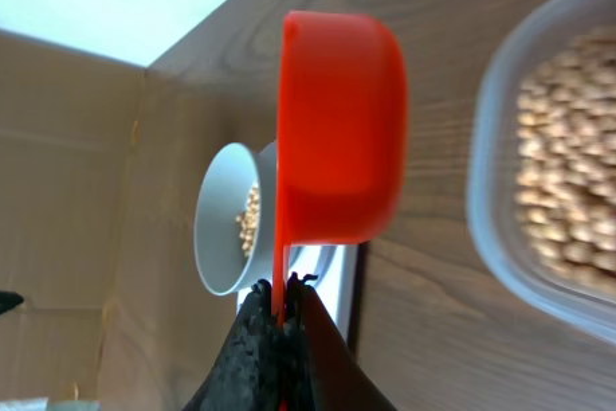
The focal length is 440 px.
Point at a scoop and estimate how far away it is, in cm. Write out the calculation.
Position in the image: (344, 83)
Endpoints: (277, 167), (402, 171)
Size in pixels = sqrt((402 - 277)**2 + (171 - 167)**2) = 125 px
True size ~ 2.9 cm
Distance = focal length * true size / size in pixels = 440 * 2.9 / 125 = 10.2 cm
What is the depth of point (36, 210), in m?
0.997
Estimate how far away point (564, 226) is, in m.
0.156
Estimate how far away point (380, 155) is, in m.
0.097
